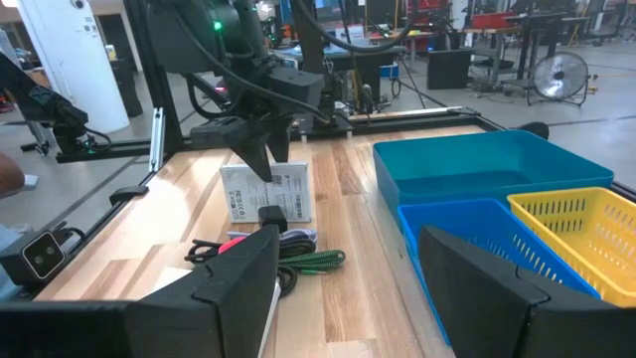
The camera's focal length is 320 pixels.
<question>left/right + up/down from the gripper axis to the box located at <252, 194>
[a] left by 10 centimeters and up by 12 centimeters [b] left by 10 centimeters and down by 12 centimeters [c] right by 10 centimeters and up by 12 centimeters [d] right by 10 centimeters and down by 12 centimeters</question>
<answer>[b] left by 10 centimeters and down by 12 centimeters</answer>
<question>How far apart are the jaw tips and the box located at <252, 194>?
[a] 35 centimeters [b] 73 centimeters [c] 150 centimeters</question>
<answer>[a] 35 centimeters</answer>
